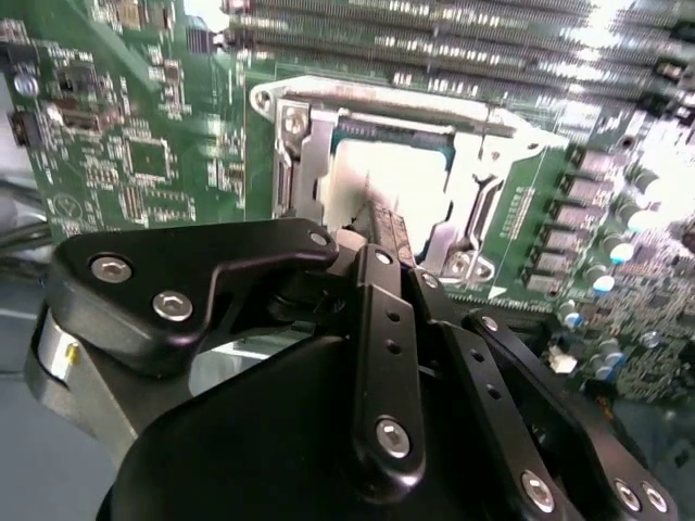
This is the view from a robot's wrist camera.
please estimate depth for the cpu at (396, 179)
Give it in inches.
Around 6.1 in.

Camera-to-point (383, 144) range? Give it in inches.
Around 5.8 in.

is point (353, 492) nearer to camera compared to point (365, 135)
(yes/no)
Yes.

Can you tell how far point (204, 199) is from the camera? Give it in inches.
Around 6.9 in.

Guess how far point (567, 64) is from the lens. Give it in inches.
Around 5.2 in.

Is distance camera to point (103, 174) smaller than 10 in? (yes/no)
Yes.

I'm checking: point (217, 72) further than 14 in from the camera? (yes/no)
No.

